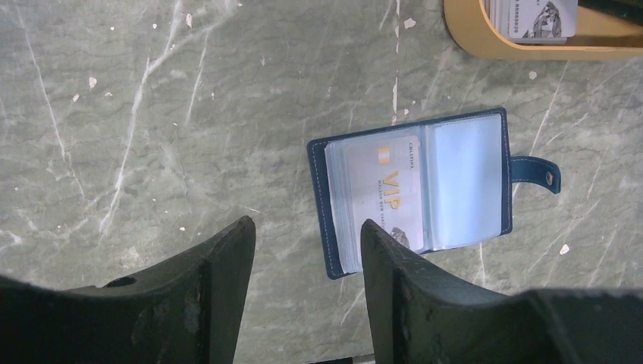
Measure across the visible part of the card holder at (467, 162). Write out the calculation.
Actual size ≈ 9.8 cm
Opposite edges: (425, 121), (447, 248)
Apparent size = √((447 - 425)² + (248 - 121)²) = 129 px
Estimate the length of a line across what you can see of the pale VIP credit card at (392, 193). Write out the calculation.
Actual size ≈ 5.1 cm
Opposite edges: (351, 196), (420, 192)
Apparent size = √((420 - 351)² + (196 - 192)²) = 69 px
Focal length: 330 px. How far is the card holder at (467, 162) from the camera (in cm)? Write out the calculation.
Distance = focal length × actual size / apparent size = 330 × 9.8 / 129 = 25.1 cm
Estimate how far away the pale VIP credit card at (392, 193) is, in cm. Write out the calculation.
Distance = focal length × actual size / apparent size = 330 × 5.1 / 69 = 24.4 cm
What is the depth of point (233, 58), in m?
0.20
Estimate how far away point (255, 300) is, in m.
0.24
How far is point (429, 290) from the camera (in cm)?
6.8
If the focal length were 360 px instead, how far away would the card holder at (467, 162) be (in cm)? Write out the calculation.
Distance = focal length × actual size / apparent size = 360 × 9.8 / 129 = 27.3 cm
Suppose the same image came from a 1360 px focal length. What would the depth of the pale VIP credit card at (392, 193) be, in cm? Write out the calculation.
Distance = focal length × actual size / apparent size = 1360 × 5.1 / 69 = 100.5 cm
